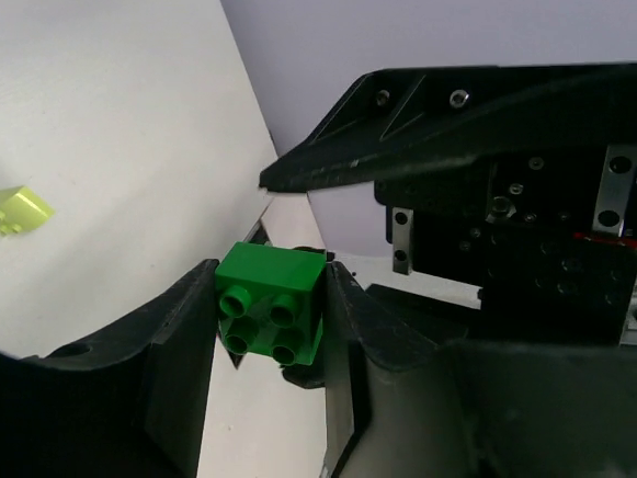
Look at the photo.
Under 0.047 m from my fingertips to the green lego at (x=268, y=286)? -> yes
